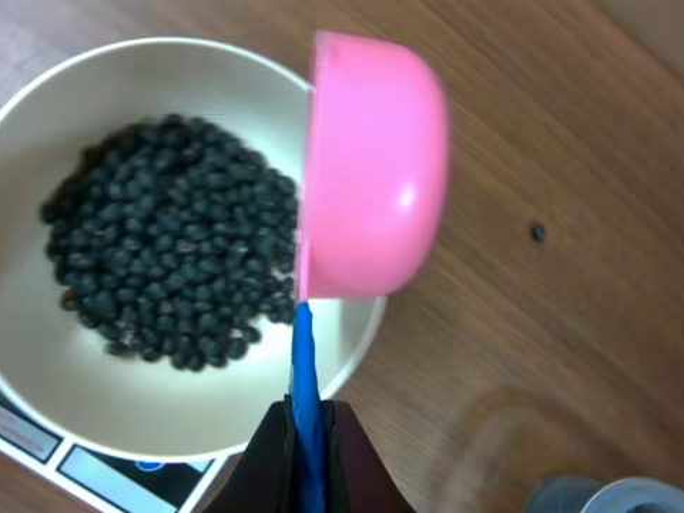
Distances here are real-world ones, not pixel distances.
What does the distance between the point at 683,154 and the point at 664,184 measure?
0.102 ft

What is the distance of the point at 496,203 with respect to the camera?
33.2cm

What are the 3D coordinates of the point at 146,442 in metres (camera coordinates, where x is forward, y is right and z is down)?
(0.177, -0.077, 0.074)

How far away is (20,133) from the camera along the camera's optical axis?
0.174 meters

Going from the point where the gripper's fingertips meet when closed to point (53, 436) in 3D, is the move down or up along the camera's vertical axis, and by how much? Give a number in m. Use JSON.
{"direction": "down", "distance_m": 0.062}

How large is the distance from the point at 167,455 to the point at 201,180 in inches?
4.87

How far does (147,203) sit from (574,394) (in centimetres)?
31.0

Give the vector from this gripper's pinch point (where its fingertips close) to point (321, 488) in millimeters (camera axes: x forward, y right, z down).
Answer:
(-18, 3, 4)

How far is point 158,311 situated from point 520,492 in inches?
10.56

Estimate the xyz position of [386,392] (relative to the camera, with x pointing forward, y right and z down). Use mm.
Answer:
(302, 29, 88)

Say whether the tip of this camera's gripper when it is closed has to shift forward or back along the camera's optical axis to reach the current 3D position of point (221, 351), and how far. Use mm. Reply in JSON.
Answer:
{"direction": "forward", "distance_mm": 139}

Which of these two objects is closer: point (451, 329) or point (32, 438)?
point (32, 438)

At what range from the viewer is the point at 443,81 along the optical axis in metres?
0.329

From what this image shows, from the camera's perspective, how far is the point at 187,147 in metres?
0.224

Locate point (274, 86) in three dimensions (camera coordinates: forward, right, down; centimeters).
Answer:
(20.0, -3.0, -7.4)

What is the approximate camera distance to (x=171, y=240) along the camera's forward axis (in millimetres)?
216

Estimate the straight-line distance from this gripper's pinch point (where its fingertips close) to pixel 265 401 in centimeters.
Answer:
12.1

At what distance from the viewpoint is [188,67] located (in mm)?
197

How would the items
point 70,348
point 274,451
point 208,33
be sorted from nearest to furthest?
1. point 274,451
2. point 70,348
3. point 208,33

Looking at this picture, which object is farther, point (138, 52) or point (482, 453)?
point (482, 453)

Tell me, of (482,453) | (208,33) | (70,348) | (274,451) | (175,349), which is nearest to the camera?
(274,451)

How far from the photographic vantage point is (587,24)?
36.3cm

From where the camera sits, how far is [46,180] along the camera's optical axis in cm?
20.1

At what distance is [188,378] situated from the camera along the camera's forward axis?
0.744 ft

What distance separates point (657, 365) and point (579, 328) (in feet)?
0.234

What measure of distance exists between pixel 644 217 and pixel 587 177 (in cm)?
5.6

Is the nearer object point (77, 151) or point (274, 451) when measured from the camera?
point (274, 451)
